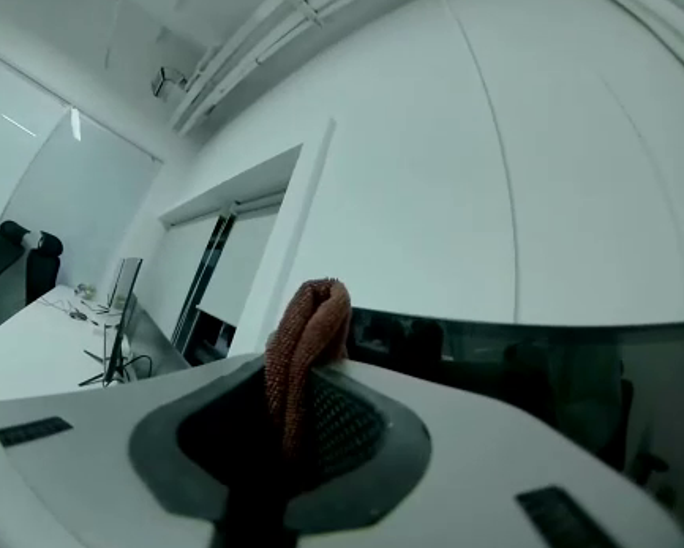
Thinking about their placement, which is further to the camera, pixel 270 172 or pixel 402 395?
pixel 270 172

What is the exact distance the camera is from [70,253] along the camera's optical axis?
1.359 m

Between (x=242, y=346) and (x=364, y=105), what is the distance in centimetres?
80.0

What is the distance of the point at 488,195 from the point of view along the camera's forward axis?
0.379m

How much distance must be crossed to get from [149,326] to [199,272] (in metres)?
0.486

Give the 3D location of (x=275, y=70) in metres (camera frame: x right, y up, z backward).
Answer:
(-0.479, 1.675, -1.486)

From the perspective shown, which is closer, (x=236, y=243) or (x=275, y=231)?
(x=275, y=231)

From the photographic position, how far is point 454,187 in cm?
42.1

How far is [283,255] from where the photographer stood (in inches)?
23.04

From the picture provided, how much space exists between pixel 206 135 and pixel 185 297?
87.60 inches

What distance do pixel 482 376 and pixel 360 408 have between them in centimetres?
7.5

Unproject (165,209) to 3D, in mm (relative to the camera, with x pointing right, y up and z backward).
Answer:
(-1871, 652, -2038)

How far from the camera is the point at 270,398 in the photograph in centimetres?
9.5

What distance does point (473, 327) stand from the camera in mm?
126

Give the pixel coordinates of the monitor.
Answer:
(548, 381)

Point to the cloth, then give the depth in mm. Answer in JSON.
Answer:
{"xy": [302, 343], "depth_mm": 94}

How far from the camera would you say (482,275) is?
0.353 m

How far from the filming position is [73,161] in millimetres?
1232

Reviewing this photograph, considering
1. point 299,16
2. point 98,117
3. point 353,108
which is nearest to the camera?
point 353,108
